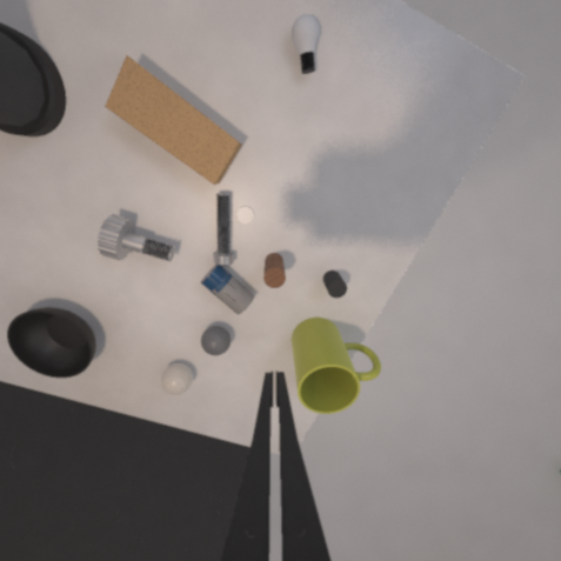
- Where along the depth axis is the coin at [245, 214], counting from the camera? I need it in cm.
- around 34.5 centimetres
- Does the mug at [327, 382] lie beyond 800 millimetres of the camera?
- no
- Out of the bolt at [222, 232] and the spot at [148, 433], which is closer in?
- the bolt at [222, 232]
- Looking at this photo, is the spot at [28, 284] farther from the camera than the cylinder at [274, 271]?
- yes
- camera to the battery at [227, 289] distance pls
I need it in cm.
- around 34.6 centimetres
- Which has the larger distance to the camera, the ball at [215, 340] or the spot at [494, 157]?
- the spot at [494, 157]
